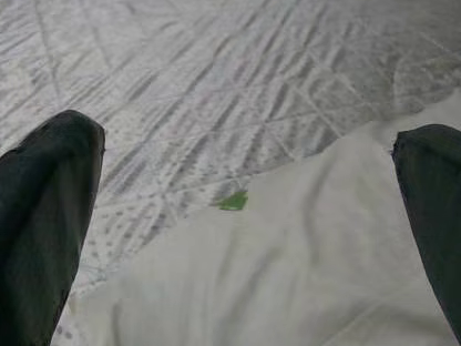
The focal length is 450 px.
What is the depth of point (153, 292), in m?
0.368
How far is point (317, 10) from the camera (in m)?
1.035
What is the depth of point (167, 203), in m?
0.572
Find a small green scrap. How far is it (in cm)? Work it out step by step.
Position in the image: (233, 200)
Opposite edges: (223, 209), (247, 195)
Apparent span = sqrt((247 - 223)**2 + (209 - 195)**2) = 28 px
Real span ~ 2.7 cm
Distance from the camera = focal length * real span / apparent span = 450 * 2.7 / 28 = 43.4 cm
